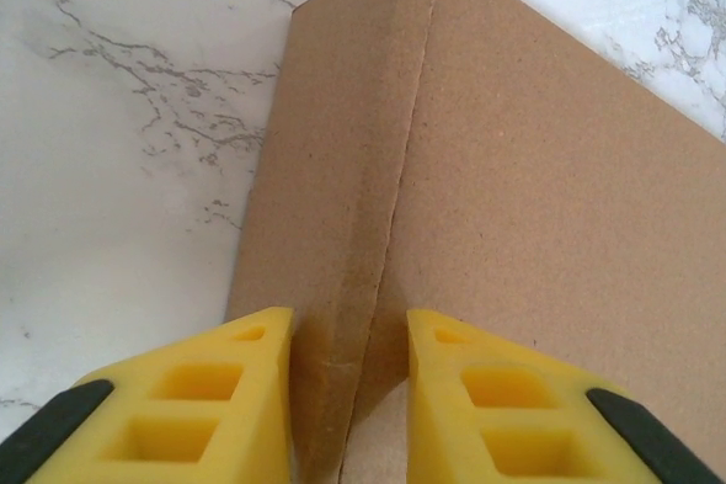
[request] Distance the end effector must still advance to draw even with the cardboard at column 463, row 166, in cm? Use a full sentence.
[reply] The forward distance from the fingertips along the gripper's axis to the cardboard at column 463, row 166 is 3.2 cm.
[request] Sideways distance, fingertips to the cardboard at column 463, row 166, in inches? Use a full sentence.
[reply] To line the gripper up with the cardboard at column 463, row 166, it needs to move 1.0 in right.
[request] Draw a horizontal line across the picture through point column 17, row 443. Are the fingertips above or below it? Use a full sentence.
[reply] The fingertips appear above point column 17, row 443 in the picture.
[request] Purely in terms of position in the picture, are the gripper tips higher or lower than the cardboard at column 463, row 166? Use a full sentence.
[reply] The gripper tips are lower in the picture.
